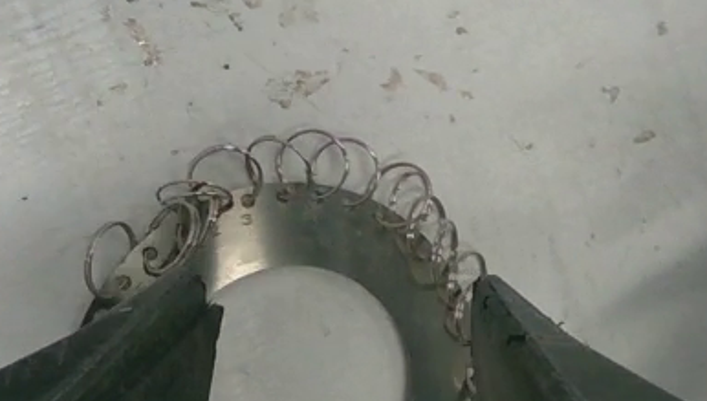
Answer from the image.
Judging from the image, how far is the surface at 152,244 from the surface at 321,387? 7.4 cm.
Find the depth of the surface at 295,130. 25.9 cm.
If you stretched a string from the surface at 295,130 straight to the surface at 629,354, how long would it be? 16.5 cm.
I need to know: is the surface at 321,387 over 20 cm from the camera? Yes.
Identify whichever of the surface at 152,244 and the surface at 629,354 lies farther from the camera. The surface at 629,354.
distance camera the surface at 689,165 32.6 cm.
